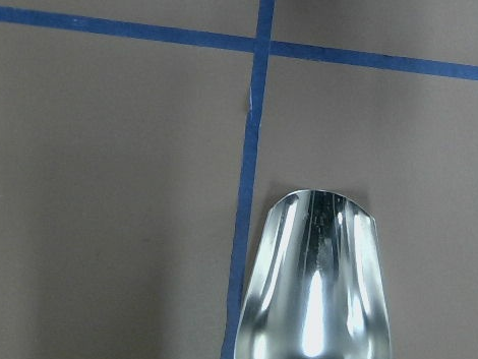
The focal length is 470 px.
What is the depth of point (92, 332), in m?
0.316
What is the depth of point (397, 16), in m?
0.333
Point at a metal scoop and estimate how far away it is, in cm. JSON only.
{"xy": [309, 309], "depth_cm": 30.9}
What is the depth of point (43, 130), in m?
0.310
